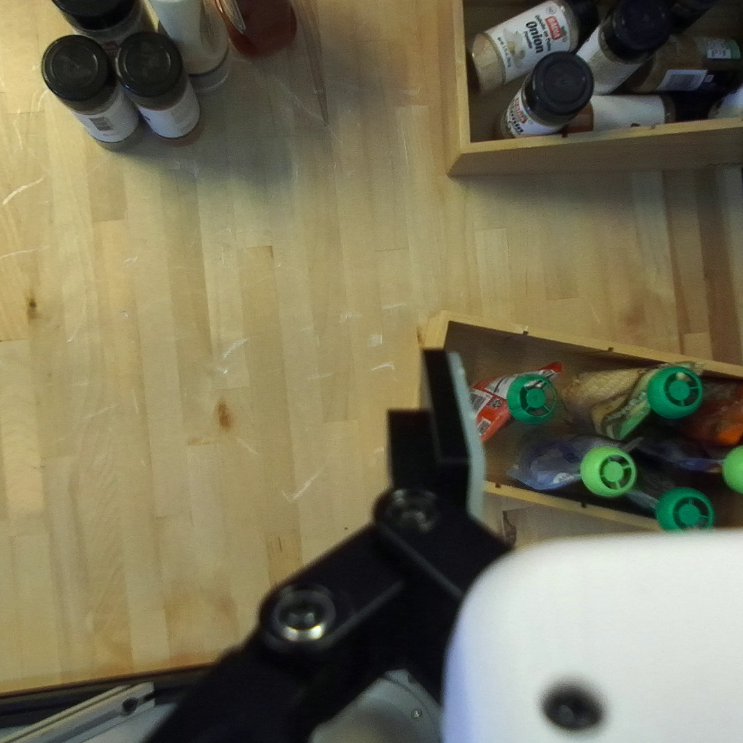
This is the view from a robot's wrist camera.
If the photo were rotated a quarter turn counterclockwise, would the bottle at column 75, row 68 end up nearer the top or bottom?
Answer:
bottom
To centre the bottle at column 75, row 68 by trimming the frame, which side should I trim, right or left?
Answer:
right
